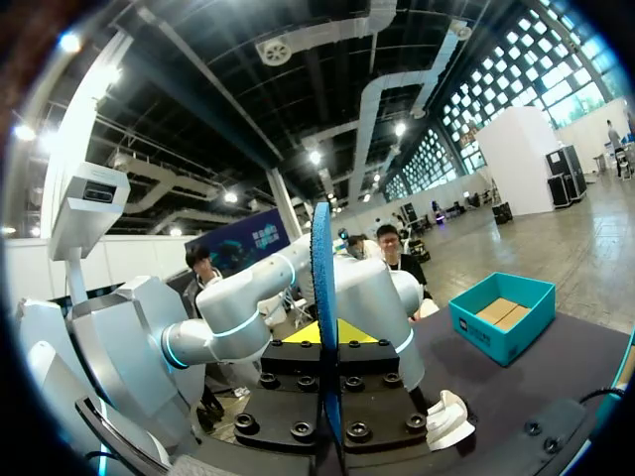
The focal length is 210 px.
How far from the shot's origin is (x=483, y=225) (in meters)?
4.799

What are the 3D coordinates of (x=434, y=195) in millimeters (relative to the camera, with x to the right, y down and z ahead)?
(3793, -1777, 6928)

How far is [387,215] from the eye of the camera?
6927 millimetres

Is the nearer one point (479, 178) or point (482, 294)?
point (482, 294)

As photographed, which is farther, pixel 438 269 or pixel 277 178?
pixel 277 178

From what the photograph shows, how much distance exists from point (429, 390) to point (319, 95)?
558.3 cm

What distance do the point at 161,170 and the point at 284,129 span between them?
3.547m

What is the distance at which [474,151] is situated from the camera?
213.01 inches

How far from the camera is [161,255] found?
2.498m

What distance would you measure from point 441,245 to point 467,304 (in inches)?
197.06

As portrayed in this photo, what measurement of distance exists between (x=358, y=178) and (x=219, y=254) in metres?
6.194

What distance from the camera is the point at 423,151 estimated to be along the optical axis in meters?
6.963

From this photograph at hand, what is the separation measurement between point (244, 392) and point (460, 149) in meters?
8.863

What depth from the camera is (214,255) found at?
5.794 feet

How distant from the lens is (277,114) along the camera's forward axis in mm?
4502

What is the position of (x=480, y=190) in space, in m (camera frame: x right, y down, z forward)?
(5.333, -1.895, 5.907)

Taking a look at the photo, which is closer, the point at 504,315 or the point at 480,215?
the point at 504,315

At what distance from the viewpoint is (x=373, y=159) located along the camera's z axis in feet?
23.875

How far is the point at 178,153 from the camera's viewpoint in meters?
3.816

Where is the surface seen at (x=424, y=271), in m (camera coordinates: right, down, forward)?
(1.908, 0.562, 3.984)

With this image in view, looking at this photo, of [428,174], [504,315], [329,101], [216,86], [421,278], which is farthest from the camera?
[428,174]

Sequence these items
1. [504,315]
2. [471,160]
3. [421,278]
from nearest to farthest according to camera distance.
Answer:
1. [504,315]
2. [421,278]
3. [471,160]

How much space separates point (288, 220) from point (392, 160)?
178.28 inches
